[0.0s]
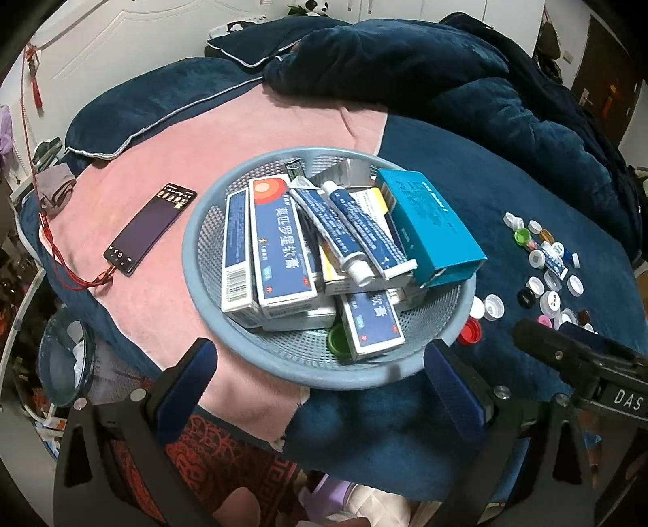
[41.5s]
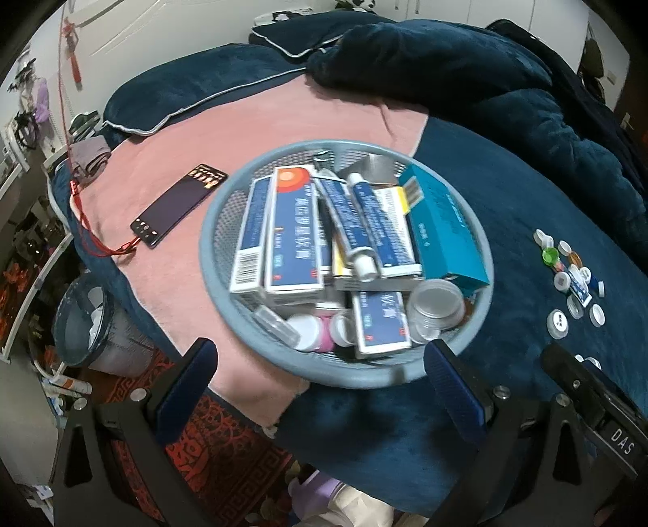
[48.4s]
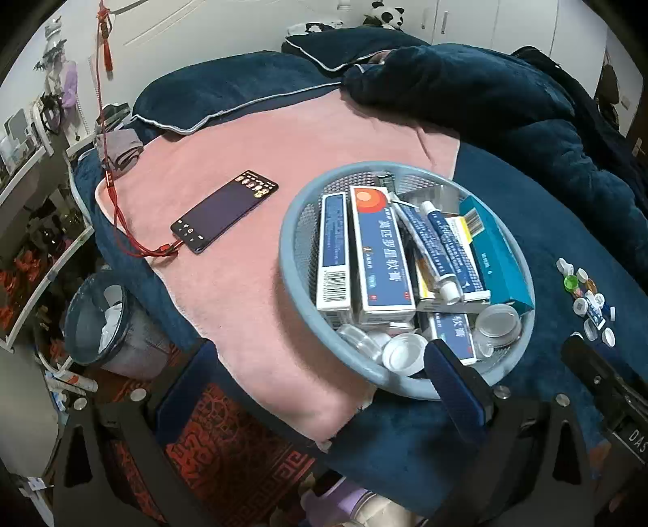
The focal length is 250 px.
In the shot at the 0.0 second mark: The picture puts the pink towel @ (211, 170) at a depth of 358 millimeters.
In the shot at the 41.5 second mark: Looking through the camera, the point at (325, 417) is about 195 millimeters away.
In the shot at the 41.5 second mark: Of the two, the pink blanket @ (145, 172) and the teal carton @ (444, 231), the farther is the pink blanket.
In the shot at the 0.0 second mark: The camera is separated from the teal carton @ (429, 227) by 187 millimeters.
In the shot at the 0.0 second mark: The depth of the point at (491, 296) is 248 millimeters.
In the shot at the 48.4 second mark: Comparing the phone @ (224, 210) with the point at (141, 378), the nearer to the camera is the phone @ (224, 210).
